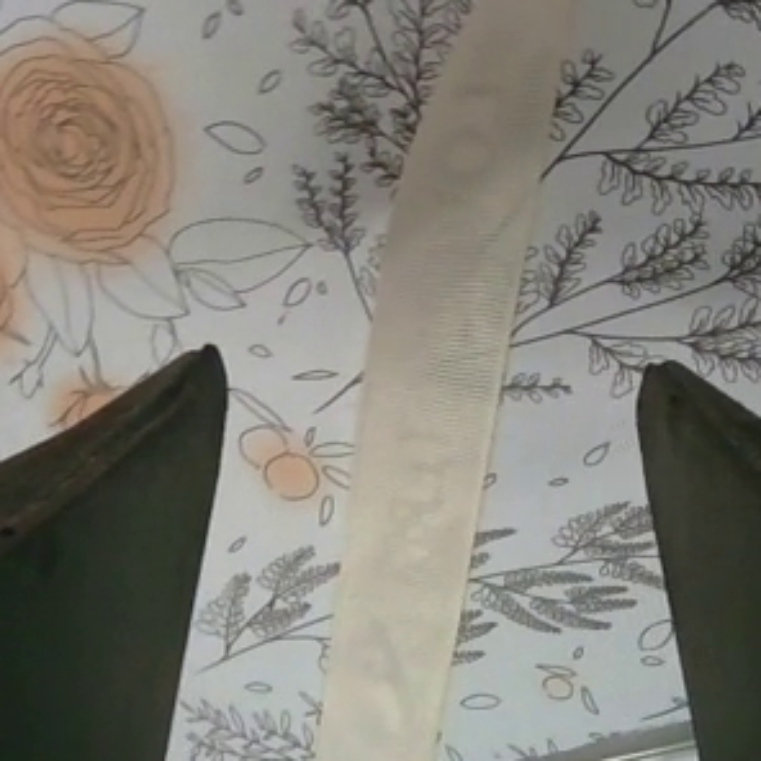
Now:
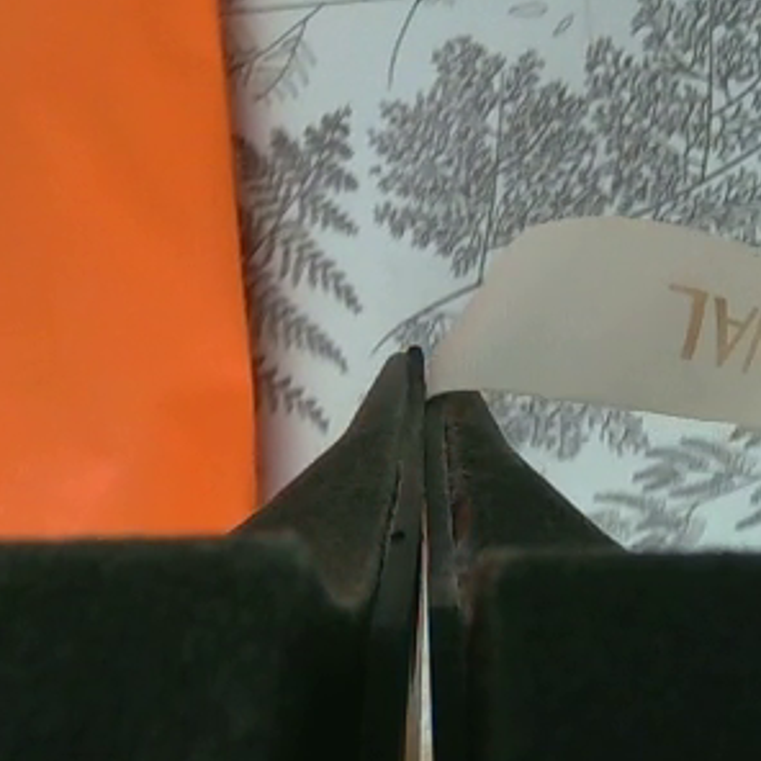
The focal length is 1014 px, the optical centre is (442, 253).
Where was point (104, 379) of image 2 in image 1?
out of view
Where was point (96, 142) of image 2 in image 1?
out of view
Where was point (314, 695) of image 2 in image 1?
on the gripper
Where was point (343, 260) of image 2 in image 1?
out of view
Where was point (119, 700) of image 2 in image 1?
on the gripper
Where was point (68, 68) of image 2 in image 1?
out of view
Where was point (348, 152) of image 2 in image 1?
out of view
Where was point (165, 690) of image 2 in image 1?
on the gripper
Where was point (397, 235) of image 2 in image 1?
out of view
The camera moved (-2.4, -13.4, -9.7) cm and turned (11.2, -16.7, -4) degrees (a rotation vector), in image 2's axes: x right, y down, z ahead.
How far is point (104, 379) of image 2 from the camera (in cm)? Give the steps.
In image 1: out of view, so can't triangulate
Depth ≈ 29.3 cm
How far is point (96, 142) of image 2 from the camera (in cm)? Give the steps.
In image 1: out of view, so can't triangulate
Depth ≈ 28.8 cm
